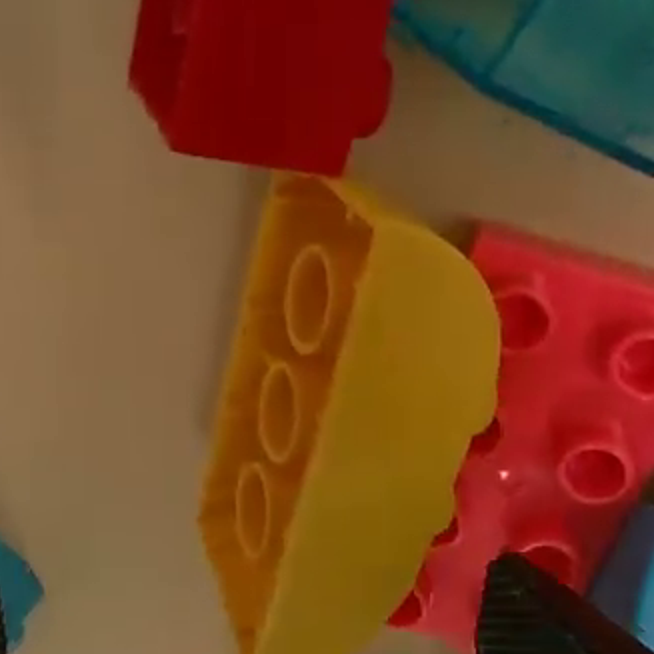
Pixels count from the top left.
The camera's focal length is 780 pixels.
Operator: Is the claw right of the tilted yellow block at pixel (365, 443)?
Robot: no
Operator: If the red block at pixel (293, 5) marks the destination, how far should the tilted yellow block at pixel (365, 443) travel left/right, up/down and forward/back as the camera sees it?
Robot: left 0.9 cm / up 4.3 cm / back 1.1 cm
